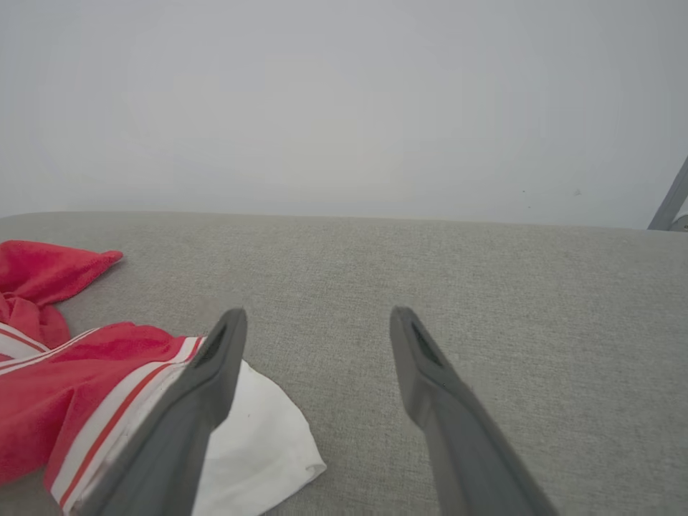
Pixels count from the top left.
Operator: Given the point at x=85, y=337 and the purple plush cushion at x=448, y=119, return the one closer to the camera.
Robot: no purple plush cushion in this image
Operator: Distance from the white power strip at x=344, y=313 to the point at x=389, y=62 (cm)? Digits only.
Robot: no white power strip in view
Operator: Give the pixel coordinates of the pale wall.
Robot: x=312, y=108
